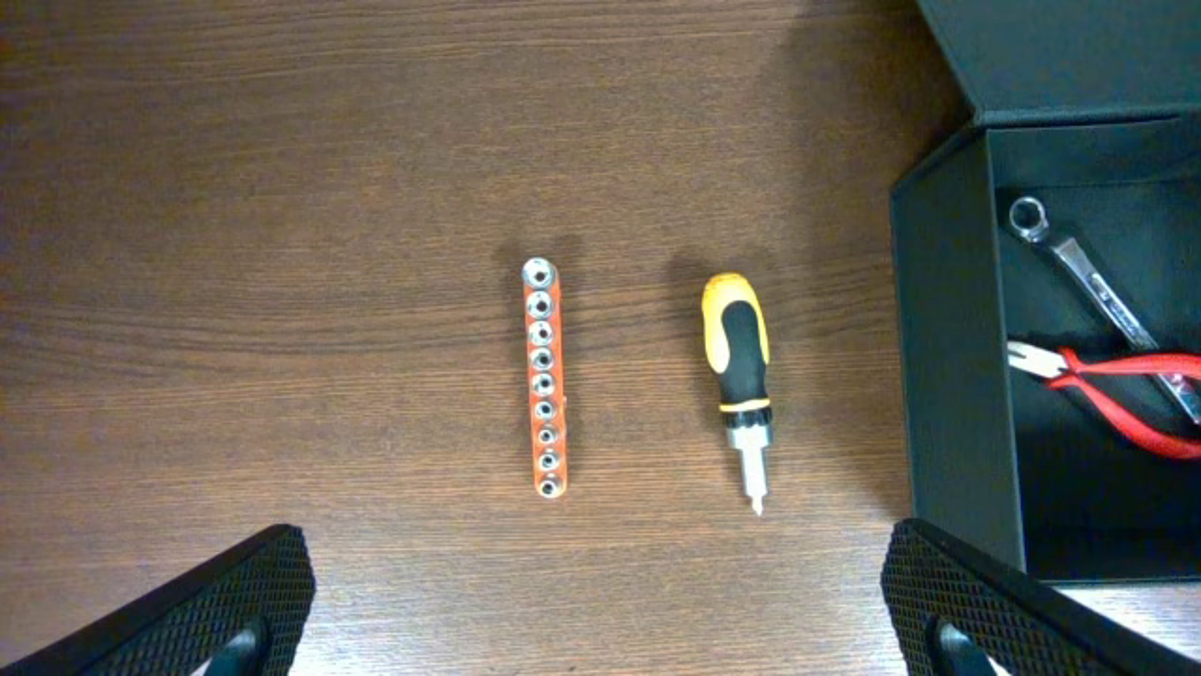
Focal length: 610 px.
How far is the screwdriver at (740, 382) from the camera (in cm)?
30.4
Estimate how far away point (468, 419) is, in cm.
32.2
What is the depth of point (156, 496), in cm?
32.7
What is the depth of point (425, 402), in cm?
32.4
